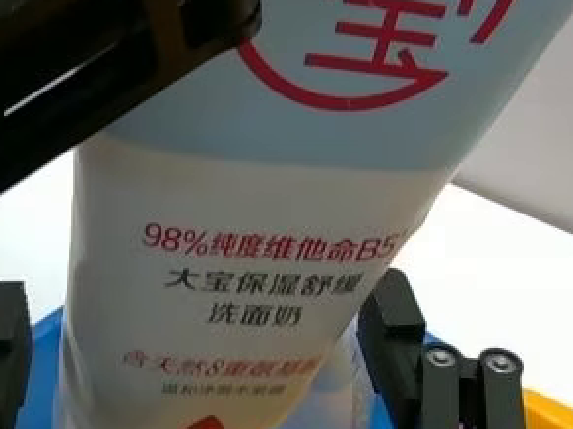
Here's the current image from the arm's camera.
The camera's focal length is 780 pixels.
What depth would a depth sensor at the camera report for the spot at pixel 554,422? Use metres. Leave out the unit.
0.336
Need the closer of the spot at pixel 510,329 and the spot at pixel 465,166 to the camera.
spot at pixel 510,329
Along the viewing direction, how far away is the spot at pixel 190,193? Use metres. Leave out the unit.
0.116
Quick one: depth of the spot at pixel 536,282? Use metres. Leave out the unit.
0.501
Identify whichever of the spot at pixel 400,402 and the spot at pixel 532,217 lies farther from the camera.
spot at pixel 532,217
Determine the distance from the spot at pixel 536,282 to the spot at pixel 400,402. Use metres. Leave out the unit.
0.378
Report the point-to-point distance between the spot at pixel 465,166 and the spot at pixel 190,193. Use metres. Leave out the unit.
0.490
